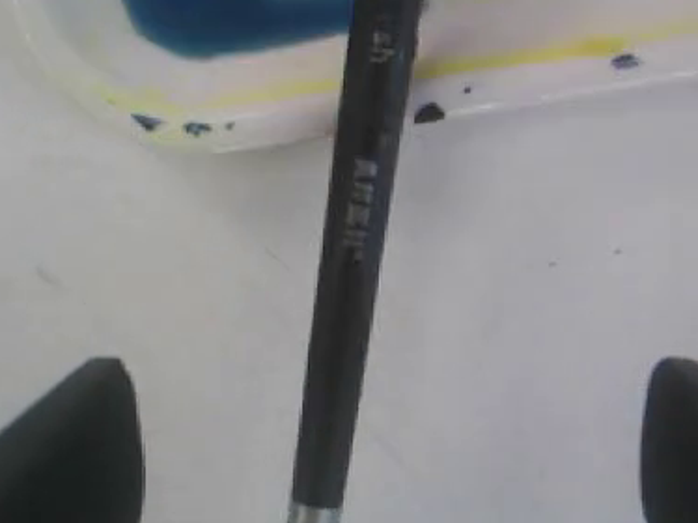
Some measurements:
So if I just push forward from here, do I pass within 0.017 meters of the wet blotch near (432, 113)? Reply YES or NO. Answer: NO.
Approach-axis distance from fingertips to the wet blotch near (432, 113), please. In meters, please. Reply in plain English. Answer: 0.07 meters along the approach axis.
